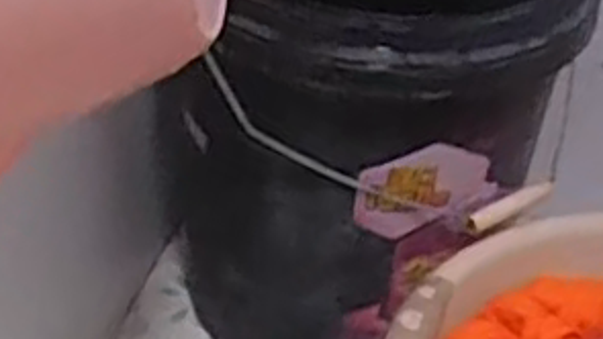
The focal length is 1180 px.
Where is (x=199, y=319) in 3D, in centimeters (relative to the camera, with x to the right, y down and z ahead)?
(-9.2, 13.5, 106.3)

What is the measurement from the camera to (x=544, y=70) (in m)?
0.81

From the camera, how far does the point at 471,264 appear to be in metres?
0.91

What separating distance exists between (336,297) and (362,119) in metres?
0.18

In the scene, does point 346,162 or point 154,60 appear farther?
point 346,162

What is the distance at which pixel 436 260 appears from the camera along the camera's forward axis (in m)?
0.90

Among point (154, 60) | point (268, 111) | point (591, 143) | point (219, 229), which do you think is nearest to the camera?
point (154, 60)

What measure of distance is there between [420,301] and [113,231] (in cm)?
23.1

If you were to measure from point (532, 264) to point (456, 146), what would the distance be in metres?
0.14

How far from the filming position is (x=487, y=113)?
0.82m

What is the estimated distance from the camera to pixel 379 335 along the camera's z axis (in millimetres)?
934

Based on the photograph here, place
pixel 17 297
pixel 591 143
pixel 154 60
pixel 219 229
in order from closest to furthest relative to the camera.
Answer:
1. pixel 154 60
2. pixel 17 297
3. pixel 219 229
4. pixel 591 143

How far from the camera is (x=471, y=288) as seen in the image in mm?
927

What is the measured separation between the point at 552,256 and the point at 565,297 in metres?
0.04

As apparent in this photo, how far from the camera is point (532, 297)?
2.881 ft

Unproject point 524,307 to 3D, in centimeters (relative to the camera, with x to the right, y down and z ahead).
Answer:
(16.0, 9.9, 87.1)

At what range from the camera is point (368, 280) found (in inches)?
35.65

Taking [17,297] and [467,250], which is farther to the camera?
[467,250]

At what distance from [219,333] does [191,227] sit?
13.6 cm

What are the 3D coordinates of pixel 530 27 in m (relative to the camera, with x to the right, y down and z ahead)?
(0.149, -0.093, 0.780)

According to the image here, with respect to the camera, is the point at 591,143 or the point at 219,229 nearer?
the point at 219,229

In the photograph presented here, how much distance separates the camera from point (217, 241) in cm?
94.0

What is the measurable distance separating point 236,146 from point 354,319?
178 mm
